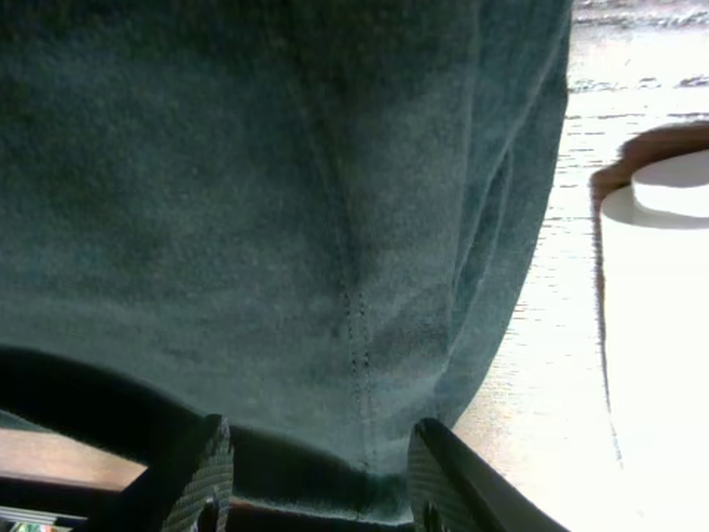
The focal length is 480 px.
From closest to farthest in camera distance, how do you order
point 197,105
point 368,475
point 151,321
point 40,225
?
point 197,105
point 40,225
point 151,321
point 368,475

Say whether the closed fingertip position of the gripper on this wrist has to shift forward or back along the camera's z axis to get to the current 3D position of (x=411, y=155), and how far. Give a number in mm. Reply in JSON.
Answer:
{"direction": "back", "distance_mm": 18}

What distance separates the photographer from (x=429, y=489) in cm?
8.4

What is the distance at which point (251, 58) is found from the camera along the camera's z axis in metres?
0.067

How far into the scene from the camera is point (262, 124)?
0.246 feet

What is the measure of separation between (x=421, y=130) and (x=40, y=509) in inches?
16.76

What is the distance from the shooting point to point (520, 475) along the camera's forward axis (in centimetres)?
22.2

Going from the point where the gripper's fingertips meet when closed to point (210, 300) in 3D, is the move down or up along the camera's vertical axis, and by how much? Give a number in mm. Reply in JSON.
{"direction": "up", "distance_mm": 26}

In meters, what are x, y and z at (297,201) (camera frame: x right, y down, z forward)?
(-0.010, -0.012, 0.086)

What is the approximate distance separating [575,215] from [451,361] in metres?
0.052

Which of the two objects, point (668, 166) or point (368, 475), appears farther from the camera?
point (368, 475)

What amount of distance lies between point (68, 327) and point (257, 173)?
3.22 inches

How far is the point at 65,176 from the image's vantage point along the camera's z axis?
0.279 ft

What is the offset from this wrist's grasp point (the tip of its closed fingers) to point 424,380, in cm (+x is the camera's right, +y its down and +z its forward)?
(2.6, -0.4, 3.5)

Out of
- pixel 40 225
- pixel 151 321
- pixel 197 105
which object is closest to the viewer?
pixel 197 105

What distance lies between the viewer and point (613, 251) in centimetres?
10.3

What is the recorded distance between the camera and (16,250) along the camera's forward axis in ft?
0.326

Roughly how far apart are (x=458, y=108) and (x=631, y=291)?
0.067m

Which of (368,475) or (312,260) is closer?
(312,260)

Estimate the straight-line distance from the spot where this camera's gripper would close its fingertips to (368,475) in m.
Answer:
0.080

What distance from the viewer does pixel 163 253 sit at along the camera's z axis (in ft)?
0.321

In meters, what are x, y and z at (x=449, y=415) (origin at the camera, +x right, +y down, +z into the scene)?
(0.031, 0.049, 0.160)

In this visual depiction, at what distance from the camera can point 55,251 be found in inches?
3.89

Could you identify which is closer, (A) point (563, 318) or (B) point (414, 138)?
(B) point (414, 138)

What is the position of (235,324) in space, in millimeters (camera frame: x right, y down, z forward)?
(-29, 14, 114)

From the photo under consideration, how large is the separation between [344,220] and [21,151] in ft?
0.196
